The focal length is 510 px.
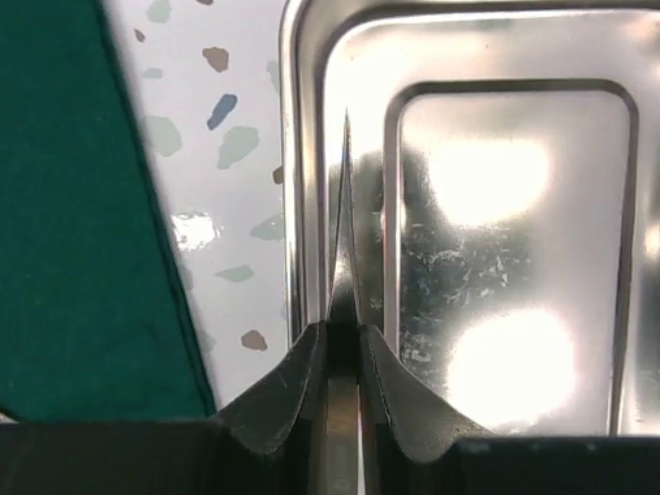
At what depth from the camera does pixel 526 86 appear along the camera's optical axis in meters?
0.192

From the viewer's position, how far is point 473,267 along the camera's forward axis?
19.9 centimetres

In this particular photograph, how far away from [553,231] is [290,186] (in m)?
0.104

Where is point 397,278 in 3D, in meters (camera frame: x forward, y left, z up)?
(0.203, -0.027, -0.012)

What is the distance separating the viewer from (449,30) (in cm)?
19.3

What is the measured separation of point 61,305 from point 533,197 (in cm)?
19.6

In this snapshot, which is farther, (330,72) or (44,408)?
(44,408)

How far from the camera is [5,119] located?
8.24 inches

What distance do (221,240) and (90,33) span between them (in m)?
0.093

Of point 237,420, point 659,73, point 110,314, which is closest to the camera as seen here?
point 237,420

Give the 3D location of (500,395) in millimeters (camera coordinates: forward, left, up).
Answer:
(203, -70, -60)

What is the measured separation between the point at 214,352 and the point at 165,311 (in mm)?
26

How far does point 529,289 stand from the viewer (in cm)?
19.8

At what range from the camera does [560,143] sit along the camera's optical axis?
0.630 feet

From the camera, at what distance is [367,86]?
19.8 centimetres

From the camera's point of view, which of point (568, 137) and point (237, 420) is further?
point (568, 137)

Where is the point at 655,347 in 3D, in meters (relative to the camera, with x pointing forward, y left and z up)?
(0.195, -0.129, -0.039)

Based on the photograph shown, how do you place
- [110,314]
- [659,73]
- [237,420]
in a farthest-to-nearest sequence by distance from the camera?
[110,314]
[659,73]
[237,420]

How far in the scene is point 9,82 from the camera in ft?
0.681

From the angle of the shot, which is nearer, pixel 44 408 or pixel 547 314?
pixel 547 314

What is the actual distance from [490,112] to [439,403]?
0.454 ft

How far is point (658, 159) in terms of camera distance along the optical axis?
0.189 m

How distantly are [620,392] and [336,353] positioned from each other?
13.4 centimetres
